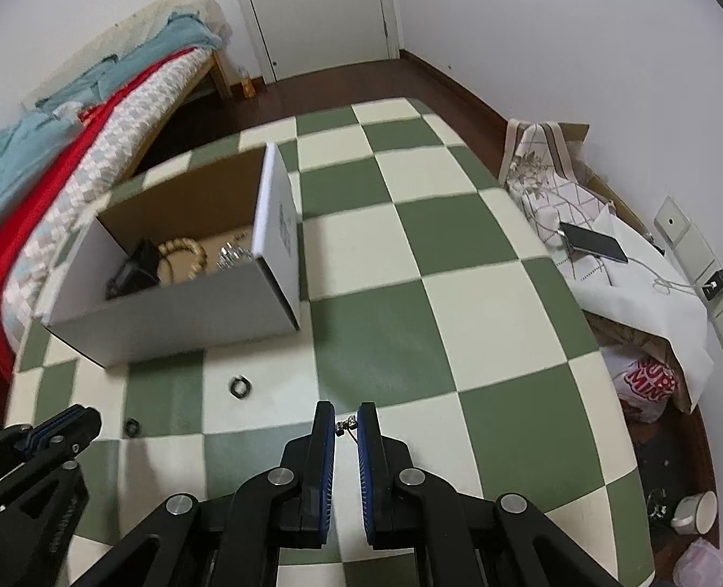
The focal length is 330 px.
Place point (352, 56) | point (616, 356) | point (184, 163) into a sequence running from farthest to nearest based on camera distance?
point (352, 56) > point (616, 356) > point (184, 163)

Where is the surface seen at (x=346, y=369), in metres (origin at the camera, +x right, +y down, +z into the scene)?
(-0.009, 0.044, 0.187)

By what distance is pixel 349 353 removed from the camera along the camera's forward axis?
0.19 m

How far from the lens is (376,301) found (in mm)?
211

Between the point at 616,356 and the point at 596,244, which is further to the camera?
the point at 596,244

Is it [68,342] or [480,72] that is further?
[480,72]

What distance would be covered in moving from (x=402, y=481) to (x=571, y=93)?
103.5 centimetres

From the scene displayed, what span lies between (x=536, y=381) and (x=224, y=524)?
17.5 cm

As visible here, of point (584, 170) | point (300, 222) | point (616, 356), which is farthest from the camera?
point (584, 170)

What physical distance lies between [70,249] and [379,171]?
428 mm

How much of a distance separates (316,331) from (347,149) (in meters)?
0.21

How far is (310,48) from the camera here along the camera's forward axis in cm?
173.9

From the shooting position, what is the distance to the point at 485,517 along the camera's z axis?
0.186 ft

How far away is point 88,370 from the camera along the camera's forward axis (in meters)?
0.21

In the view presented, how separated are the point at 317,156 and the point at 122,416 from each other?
0.30 m

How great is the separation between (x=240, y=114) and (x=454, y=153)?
1752 millimetres

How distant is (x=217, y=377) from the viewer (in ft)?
0.63

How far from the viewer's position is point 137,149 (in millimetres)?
655

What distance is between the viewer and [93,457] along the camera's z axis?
16.2cm

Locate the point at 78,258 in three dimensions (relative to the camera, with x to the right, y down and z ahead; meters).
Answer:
(-0.228, -0.037, 0.194)

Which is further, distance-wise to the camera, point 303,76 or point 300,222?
point 303,76

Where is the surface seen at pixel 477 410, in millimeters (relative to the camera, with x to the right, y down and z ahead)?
(64, 62, 164)

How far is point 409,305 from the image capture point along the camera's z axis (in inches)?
8.17
